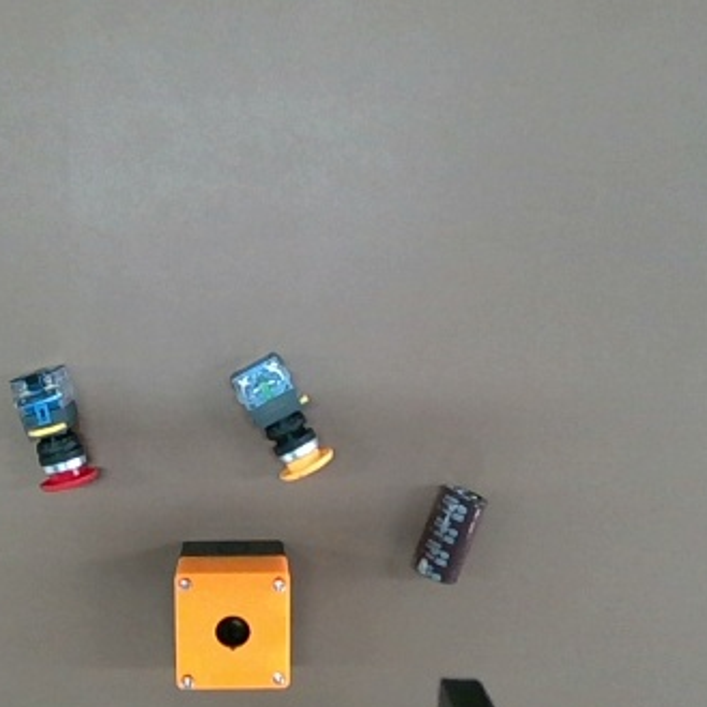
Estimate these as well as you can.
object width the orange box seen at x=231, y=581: 7.2 centimetres
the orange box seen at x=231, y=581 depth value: 52.0 centimetres
